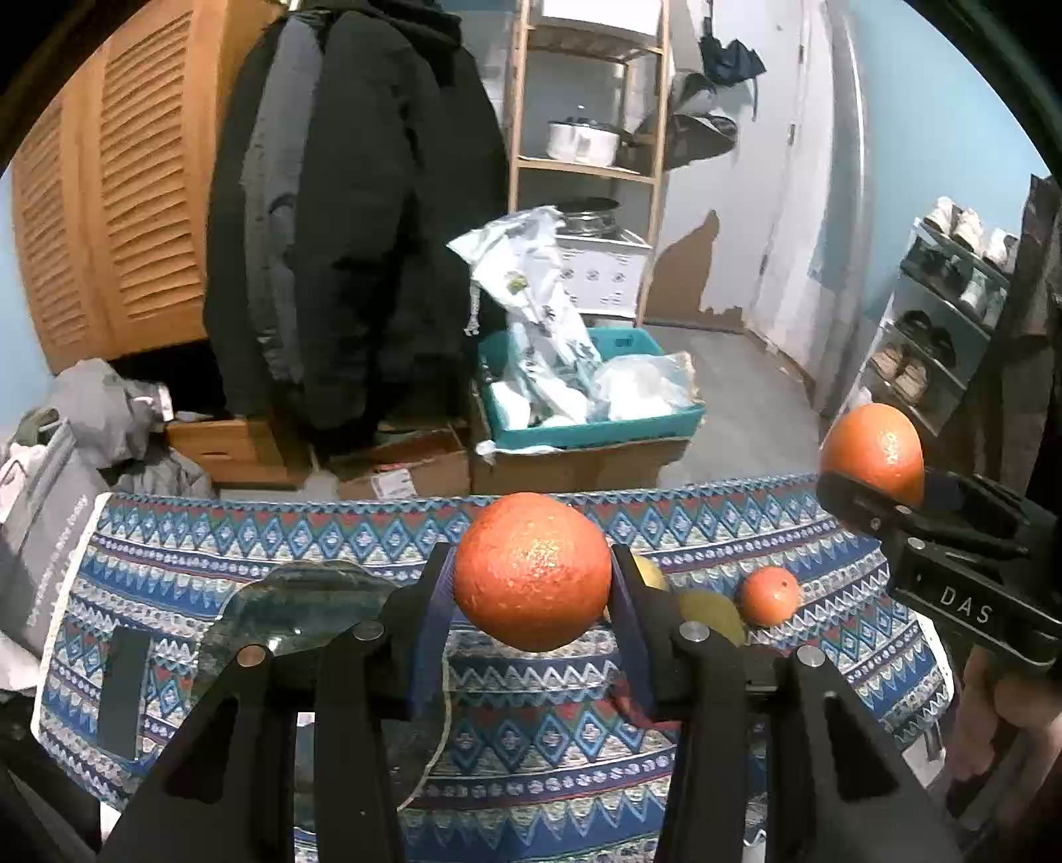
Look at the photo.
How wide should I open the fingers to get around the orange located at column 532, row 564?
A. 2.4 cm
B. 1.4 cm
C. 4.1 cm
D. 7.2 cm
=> C
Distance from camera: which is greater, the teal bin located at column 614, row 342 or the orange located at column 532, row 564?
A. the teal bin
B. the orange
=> A
